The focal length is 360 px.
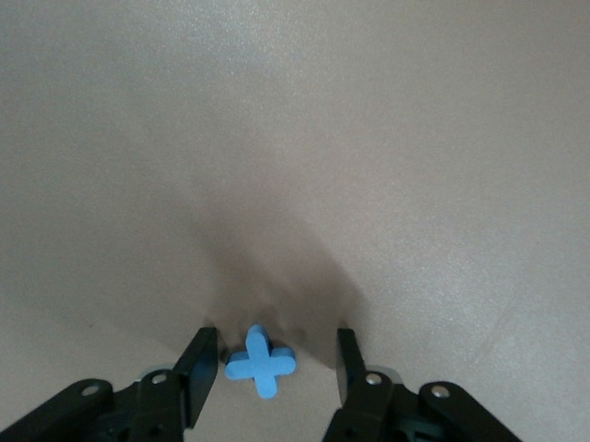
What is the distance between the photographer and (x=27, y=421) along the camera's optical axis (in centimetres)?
9.3

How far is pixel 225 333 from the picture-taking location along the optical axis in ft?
0.511

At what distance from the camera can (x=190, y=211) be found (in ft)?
0.490

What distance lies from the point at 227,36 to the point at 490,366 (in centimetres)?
18.1

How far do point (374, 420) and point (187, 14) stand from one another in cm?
15.5

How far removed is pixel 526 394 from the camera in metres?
0.160

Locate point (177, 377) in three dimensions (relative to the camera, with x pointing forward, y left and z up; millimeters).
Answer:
(116, 39, -50)

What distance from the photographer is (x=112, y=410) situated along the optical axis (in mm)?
106

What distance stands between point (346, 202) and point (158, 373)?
0.094 metres

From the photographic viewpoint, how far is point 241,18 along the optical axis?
0.141 m

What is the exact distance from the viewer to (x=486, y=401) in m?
0.161

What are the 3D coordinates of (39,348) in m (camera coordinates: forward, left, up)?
(0.155, 0.114, -0.054)

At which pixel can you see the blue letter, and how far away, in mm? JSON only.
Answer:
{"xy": [262, 364], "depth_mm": 149}

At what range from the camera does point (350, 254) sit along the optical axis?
15.2cm

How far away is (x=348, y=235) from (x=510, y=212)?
0.228ft
